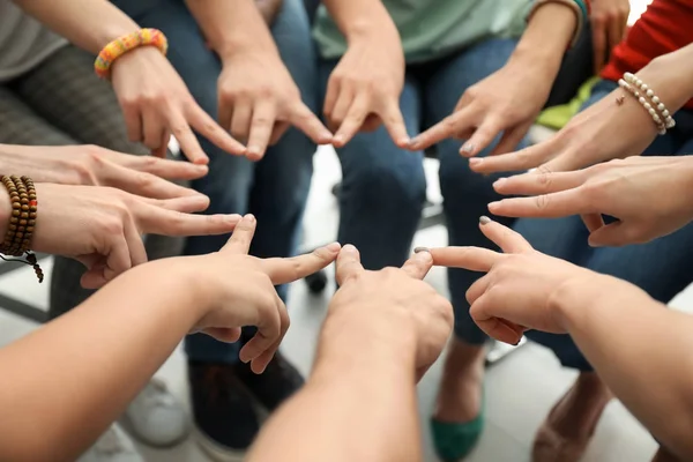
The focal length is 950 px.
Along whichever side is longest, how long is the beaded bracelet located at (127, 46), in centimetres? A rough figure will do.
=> 7cm.
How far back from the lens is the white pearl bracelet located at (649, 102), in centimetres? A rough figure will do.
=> 82cm.
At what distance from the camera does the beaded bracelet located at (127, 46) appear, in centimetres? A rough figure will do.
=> 85cm.
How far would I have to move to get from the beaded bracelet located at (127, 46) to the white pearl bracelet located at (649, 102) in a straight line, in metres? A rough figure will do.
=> 0.46m.
